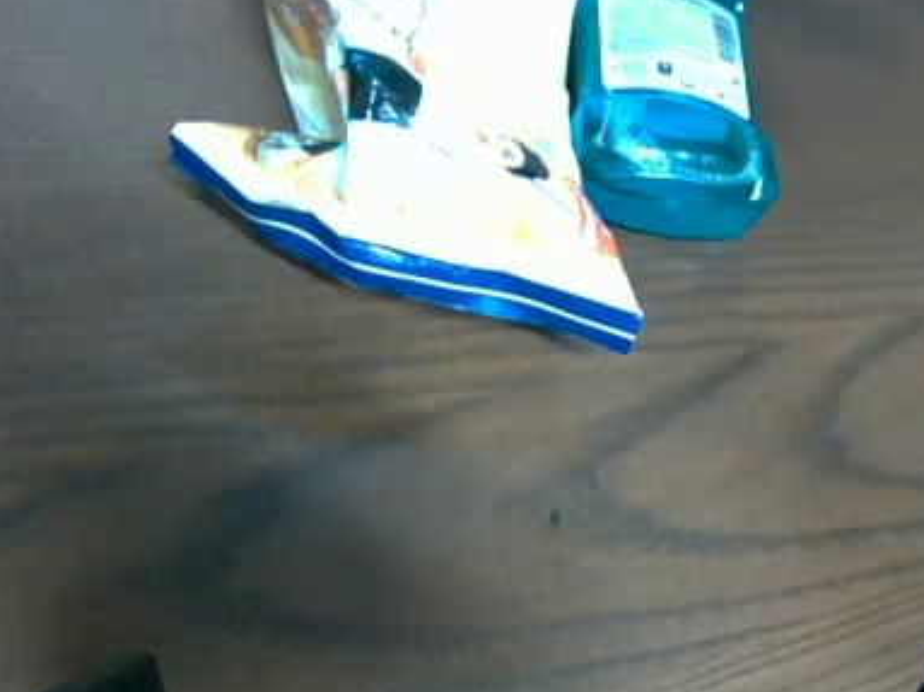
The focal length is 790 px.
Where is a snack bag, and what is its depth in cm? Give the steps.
Location: (420, 194)
Opposite edges: (182, 169), (577, 169)
Size in the image = 577 - 182 = 395 px
True size ~ 11.8 cm
Distance from the camera = focal length * true size / size in the image = 790 * 11.8 / 395 = 23.6 cm
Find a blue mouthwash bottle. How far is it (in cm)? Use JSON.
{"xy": [679, 167], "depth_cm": 26.5}
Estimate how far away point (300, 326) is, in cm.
23.7
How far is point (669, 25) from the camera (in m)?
0.29
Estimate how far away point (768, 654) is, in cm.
24.2
